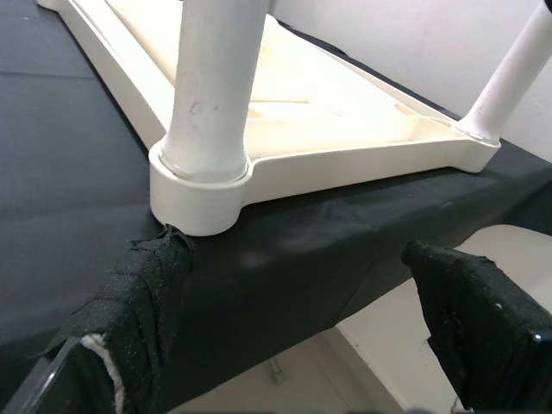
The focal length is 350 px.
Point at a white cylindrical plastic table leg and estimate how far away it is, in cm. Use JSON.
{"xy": [528, 56], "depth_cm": 32.5}
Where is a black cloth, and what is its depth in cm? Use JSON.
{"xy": [304, 260], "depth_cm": 19.3}
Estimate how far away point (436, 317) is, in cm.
8.7
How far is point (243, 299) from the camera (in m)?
0.172
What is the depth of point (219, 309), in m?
0.163
